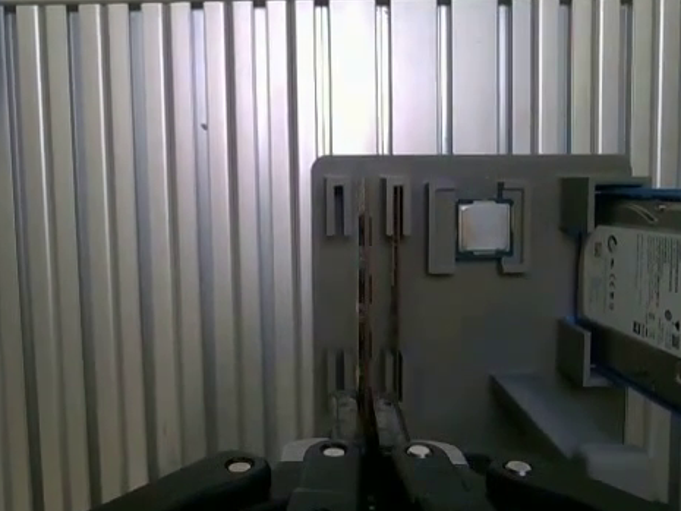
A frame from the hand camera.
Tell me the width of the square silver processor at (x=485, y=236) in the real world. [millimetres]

32 millimeters

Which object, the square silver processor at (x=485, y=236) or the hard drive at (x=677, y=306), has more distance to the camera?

the square silver processor

